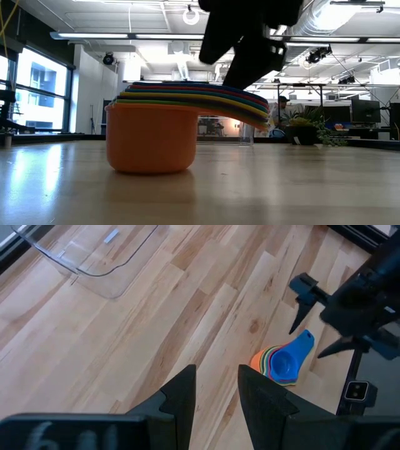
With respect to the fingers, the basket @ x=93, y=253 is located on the left.
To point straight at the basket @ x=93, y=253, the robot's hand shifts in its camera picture up.
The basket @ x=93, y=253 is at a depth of 42.0 centimetres.
